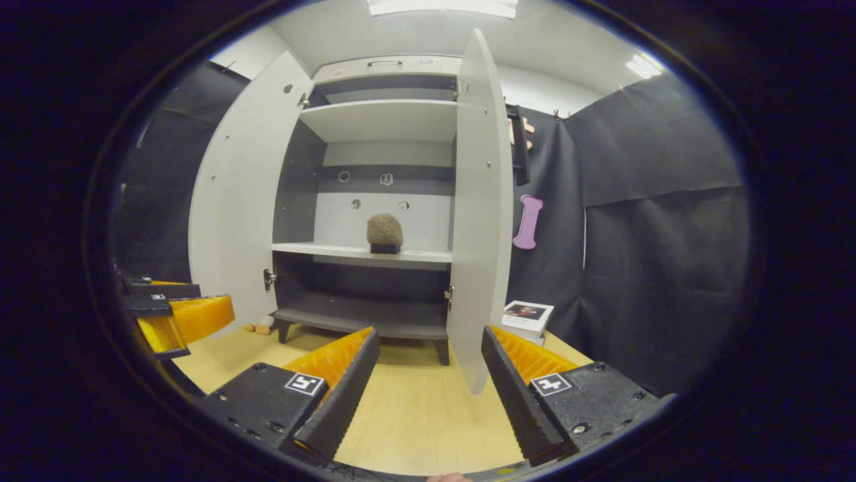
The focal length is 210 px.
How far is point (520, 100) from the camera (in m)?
0.971
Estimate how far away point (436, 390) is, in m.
0.373
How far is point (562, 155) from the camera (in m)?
0.944
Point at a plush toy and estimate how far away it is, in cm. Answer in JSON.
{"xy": [384, 235], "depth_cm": 41.2}
